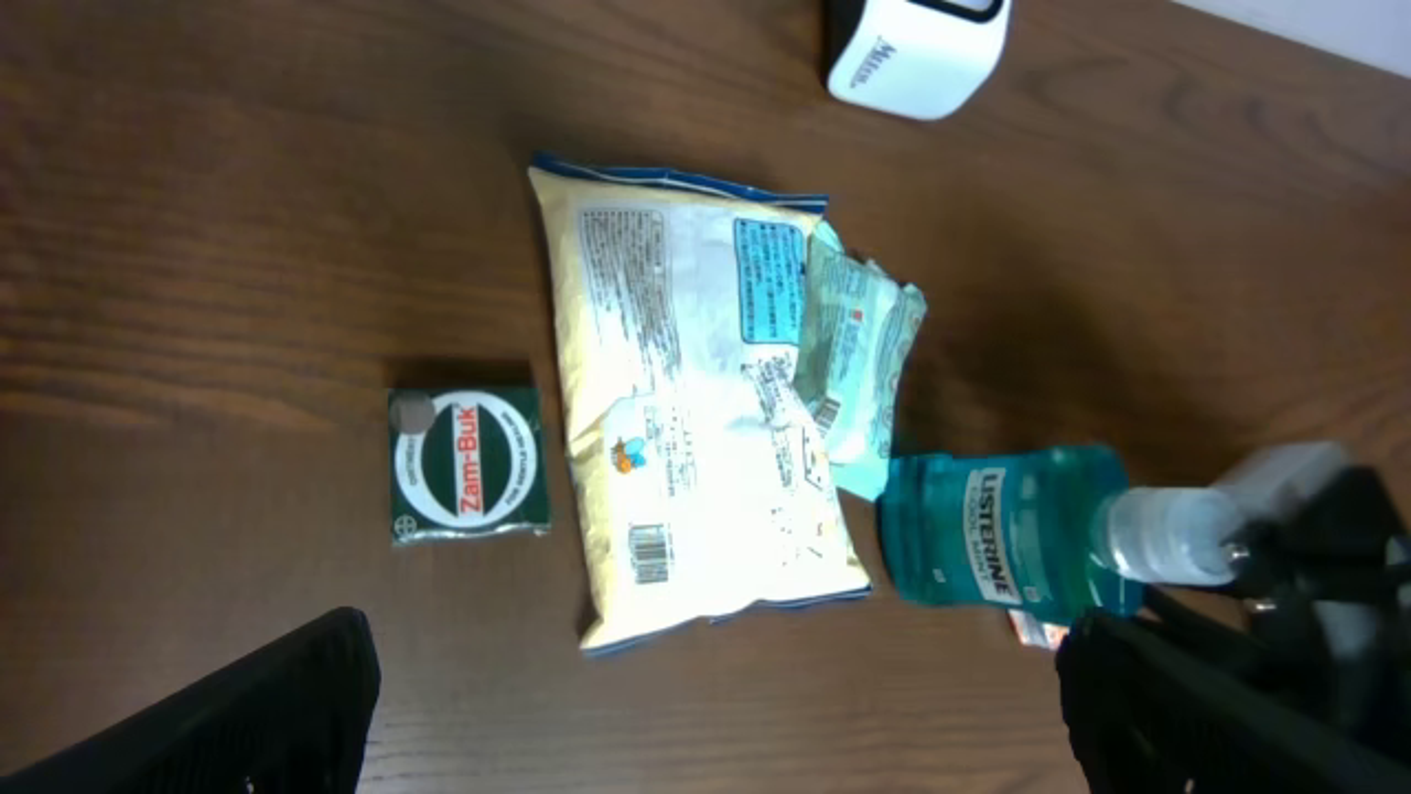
To grasp the green Zam-Buk box, what opening width is needed? Report lengths in centimetres. Answer in JSON.

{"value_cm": 5.8}

I'd like the distance from the camera to the bottle at (993, 521). Report lengths in centimetres. Answer in JSON.

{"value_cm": 30.1}

